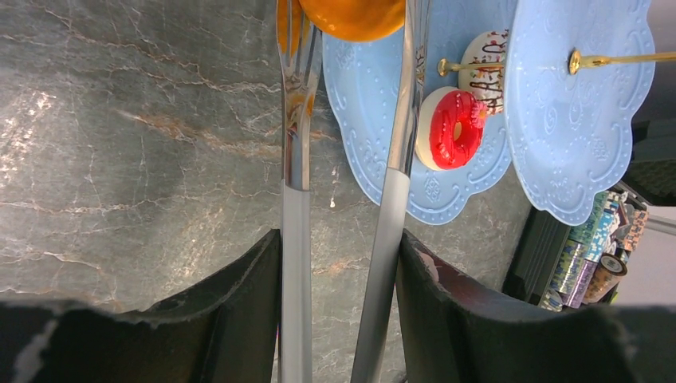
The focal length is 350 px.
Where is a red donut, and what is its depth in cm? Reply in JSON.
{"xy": [451, 120], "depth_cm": 26.3}
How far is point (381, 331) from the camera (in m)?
0.119
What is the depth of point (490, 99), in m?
0.292
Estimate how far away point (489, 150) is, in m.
0.349
